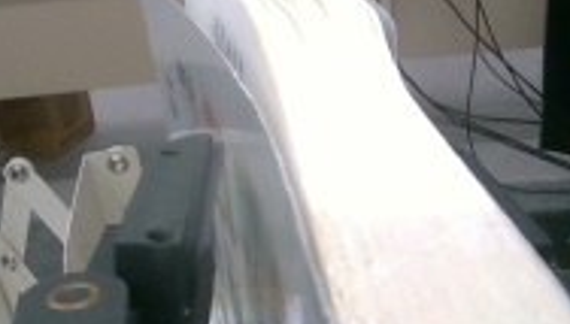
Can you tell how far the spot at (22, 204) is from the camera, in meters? 0.310 m.
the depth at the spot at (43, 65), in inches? 59.0 in.
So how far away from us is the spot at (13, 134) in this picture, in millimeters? 1904 mm.
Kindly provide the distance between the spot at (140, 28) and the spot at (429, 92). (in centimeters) 85.6 cm.
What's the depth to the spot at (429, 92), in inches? 74.6 in.
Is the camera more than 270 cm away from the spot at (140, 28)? No.
